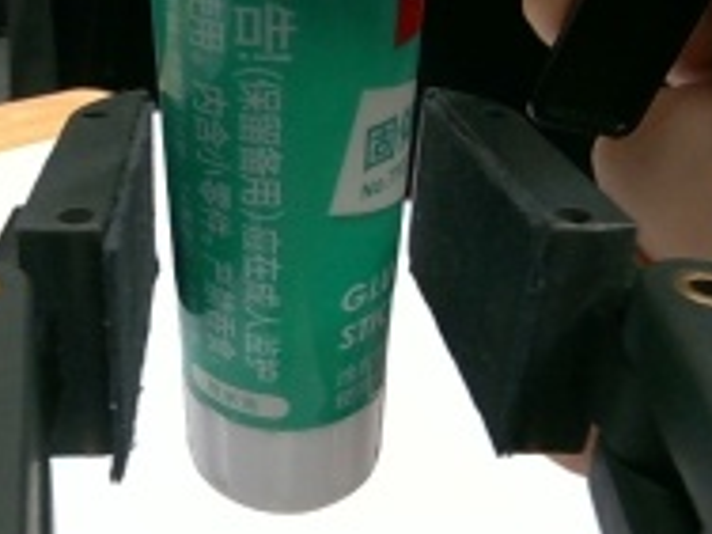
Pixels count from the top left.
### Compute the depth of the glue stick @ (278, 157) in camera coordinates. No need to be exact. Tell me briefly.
0.08 meters, roughly.

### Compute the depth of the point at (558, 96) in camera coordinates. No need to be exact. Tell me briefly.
0.12 meters, roughly.

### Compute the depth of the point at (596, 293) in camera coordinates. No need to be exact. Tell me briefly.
0.08 meters, roughly.

